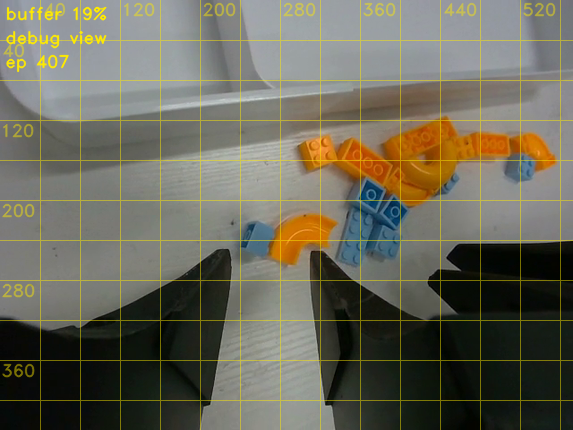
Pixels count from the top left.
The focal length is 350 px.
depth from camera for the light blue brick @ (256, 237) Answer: The light blue brick @ (256, 237) sits about 17 centimetres away.
